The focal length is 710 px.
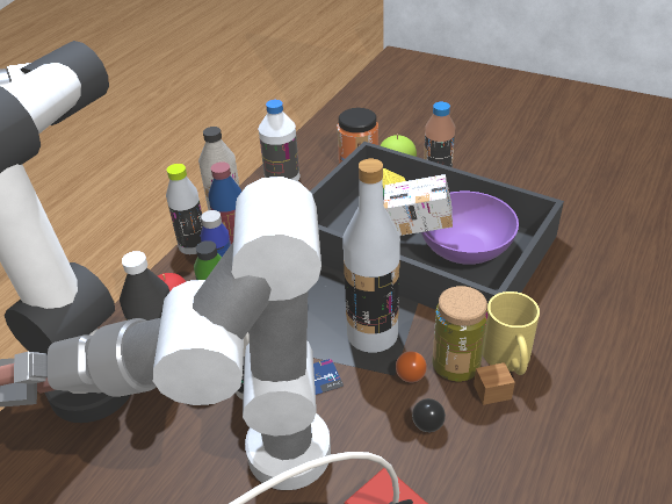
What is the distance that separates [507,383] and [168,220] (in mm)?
1677

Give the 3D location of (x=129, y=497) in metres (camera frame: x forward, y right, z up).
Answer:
(0.873, -0.256, -0.304)

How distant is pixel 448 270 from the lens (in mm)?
1158

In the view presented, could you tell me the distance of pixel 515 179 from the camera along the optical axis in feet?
4.414

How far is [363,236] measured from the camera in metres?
0.907

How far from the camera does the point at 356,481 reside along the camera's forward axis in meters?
0.879

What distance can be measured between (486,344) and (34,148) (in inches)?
25.02

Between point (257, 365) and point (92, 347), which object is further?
point (257, 365)

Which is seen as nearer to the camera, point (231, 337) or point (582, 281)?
point (231, 337)

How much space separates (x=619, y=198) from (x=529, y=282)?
29.5 centimetres

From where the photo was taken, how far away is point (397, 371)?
97.8 centimetres

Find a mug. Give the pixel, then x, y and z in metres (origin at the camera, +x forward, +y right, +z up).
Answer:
(510,337), at (0.956, 0.234, -0.115)

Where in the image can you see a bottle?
(183, 209)

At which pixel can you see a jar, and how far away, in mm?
[355,130], 1321 mm

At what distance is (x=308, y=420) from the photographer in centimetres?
79.5

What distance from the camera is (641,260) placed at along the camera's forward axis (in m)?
1.161

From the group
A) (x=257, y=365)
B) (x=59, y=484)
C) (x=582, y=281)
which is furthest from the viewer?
(x=582, y=281)

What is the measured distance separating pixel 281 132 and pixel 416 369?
0.535 m

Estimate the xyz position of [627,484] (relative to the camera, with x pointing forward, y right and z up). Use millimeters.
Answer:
(862, 352, -281)

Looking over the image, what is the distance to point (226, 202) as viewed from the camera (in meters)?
1.129
